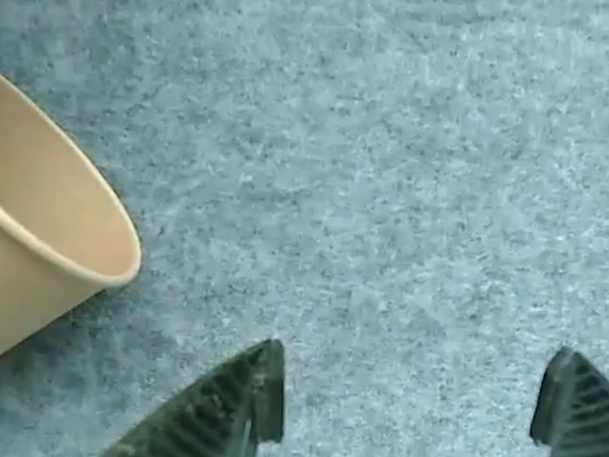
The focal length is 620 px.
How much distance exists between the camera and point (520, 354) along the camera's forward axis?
0.20m

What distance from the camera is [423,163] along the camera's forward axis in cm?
20.9

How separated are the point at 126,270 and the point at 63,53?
0.08m

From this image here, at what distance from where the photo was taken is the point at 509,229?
0.21m

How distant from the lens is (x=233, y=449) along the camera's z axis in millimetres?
99

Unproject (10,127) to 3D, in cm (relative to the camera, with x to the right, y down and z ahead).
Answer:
(-8.1, -2.8, 17.8)

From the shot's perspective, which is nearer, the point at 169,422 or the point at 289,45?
the point at 169,422

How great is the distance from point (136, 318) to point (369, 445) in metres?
0.09

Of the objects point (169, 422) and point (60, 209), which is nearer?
point (169, 422)

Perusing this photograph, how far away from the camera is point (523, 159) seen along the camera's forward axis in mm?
209

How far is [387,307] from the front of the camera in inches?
8.12

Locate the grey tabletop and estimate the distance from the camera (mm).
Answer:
(494, 82), 211 mm

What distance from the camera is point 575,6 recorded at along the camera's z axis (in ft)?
0.70

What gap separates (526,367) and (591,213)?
57 millimetres

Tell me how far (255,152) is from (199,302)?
5.3cm

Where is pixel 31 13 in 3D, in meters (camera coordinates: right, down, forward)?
(-0.088, -0.069, 0.209)

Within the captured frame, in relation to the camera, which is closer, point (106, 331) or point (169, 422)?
point (169, 422)

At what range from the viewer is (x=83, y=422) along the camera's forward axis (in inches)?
7.97
